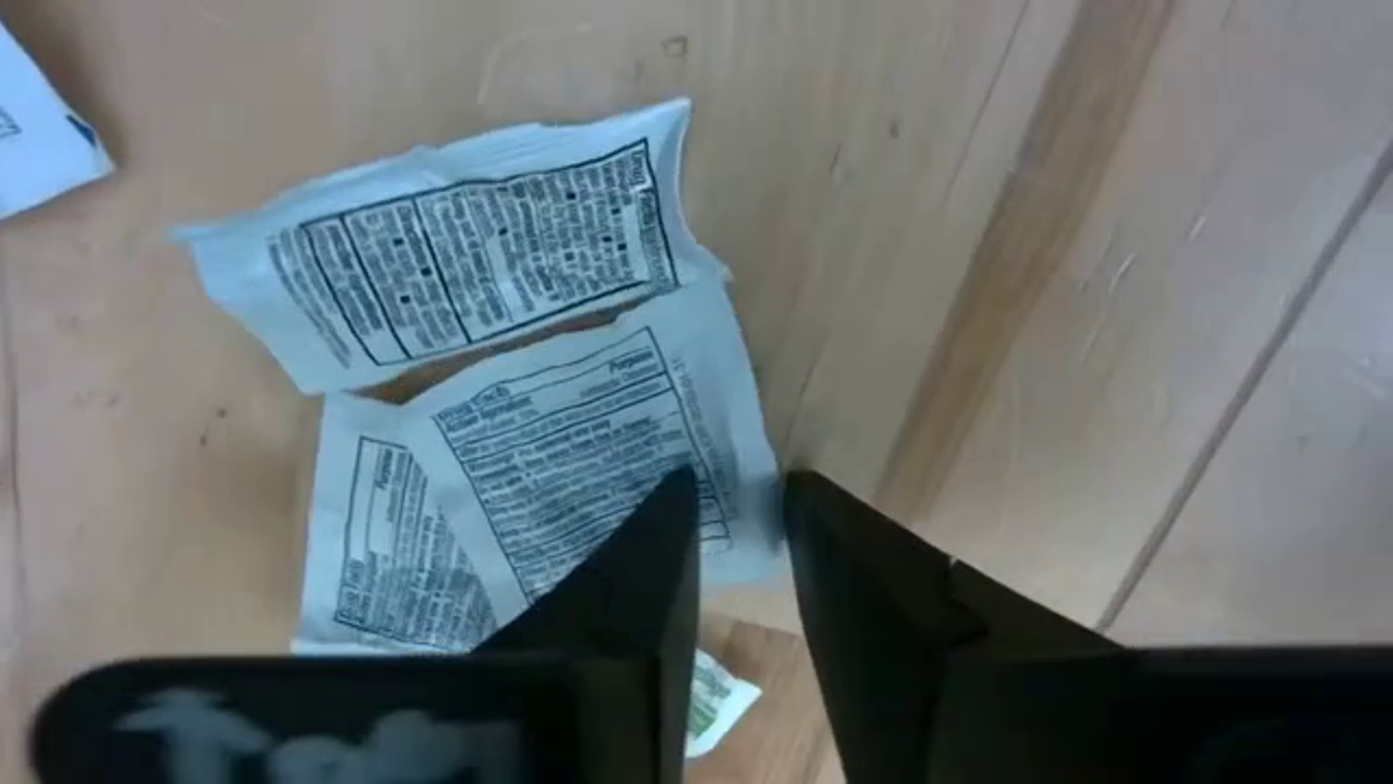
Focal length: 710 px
Find the distance between the white packet @ (451, 247) and the camera. 4.0 inches.
Measure the width of the white packet @ (451, 247) from the image. 1.2 inches or so.
